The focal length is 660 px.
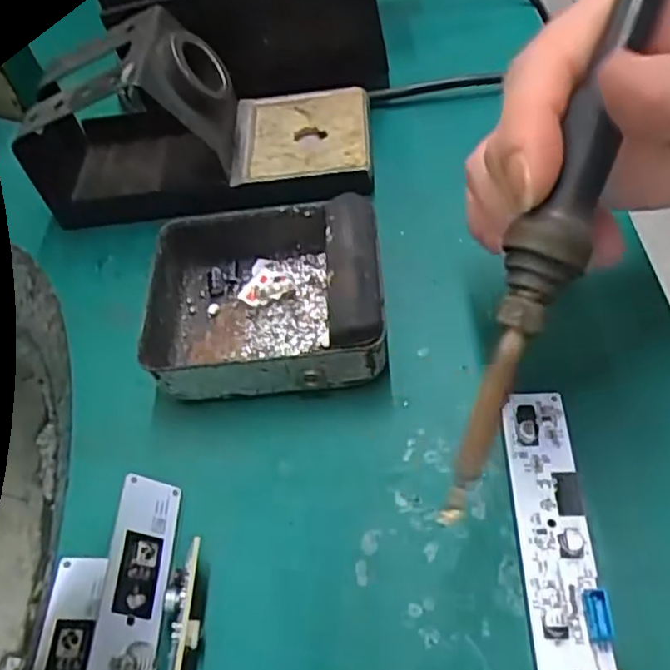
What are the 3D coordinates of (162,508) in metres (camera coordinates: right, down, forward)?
(-0.061, 0.061, 0.233)

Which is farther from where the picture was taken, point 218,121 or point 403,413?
point 218,121

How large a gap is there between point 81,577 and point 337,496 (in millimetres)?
88

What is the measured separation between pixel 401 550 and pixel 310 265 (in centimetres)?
13.3

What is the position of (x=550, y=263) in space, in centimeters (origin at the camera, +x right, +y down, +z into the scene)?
(5.5, -1.8, 16.8)

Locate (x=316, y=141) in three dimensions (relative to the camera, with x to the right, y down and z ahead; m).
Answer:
(-0.009, -0.099, 0.336)

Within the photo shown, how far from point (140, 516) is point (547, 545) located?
0.134 metres

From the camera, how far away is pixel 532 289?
6.76 inches

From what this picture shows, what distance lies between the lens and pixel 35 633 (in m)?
0.194

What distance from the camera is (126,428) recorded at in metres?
0.258

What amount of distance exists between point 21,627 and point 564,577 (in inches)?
6.26

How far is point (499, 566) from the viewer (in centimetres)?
21.1

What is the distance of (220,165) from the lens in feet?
1.011

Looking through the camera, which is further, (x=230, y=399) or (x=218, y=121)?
(x=218, y=121)

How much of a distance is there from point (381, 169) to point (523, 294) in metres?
0.177

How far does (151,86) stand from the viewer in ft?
0.925

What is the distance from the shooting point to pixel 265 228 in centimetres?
28.9

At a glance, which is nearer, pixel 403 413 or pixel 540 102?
pixel 540 102

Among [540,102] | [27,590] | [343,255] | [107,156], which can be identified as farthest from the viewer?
[107,156]

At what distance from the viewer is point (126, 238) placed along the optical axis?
13.00 inches

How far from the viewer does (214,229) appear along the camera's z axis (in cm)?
28.9

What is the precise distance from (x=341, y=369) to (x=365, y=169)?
11.3 centimetres

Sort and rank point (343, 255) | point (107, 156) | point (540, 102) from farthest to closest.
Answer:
point (107, 156)
point (343, 255)
point (540, 102)
